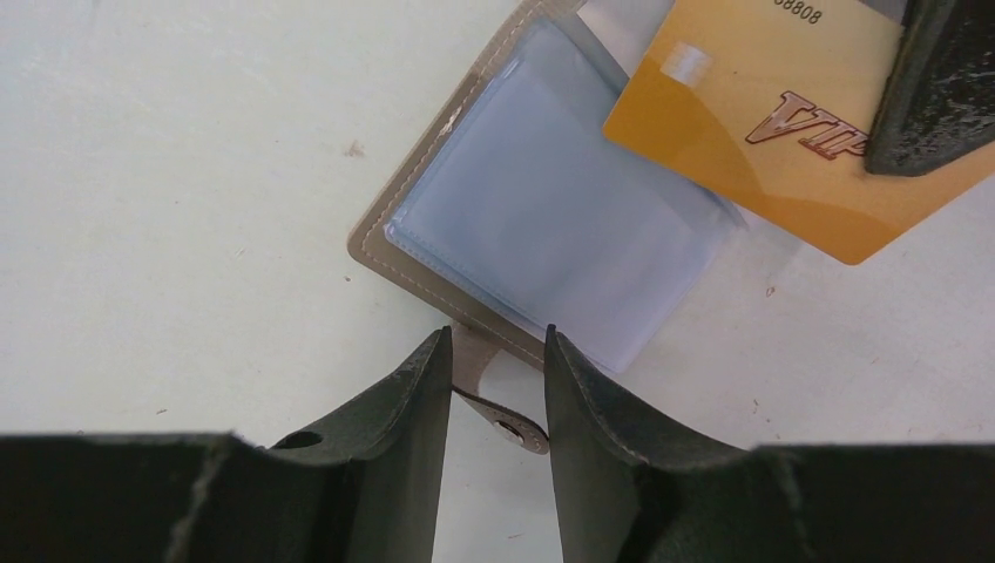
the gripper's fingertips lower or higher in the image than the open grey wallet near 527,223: lower
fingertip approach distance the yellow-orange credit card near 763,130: 1.0 inches
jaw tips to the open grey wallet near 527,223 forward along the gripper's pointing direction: 0.8 inches
